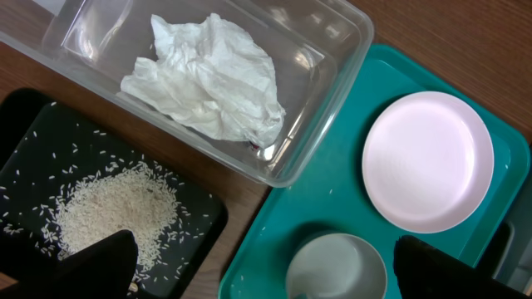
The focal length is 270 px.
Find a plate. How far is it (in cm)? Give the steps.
Pixel: (427, 156)
Endpoints: (428, 91), (428, 232)
Size in the image = 232 - 91 = 141 px
Real size ≈ 19.2 cm
Distance from the camera = focal length · real size / size in the image = 270 · 19.2 / 141 = 36.8 cm
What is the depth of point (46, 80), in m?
0.322
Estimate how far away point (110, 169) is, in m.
0.329
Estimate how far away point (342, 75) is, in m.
0.268
